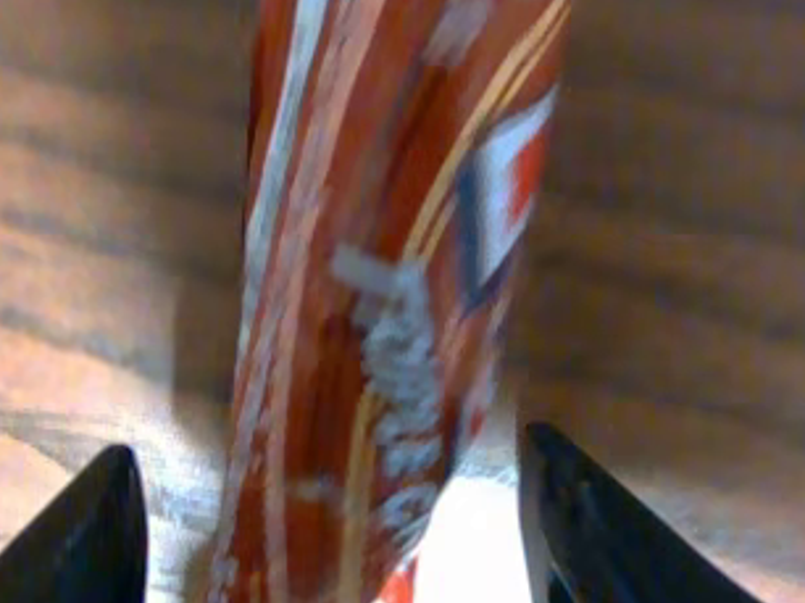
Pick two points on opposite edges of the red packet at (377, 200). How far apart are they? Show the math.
Physical span: about 2.2 cm
Opposite edges: (251, 177), (522, 228)
Apparent span = sqrt((522 - 251)^2 + (228 - 177)^2) = 276 px
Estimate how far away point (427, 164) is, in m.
0.06
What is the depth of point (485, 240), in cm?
6.4
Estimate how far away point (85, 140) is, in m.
0.11
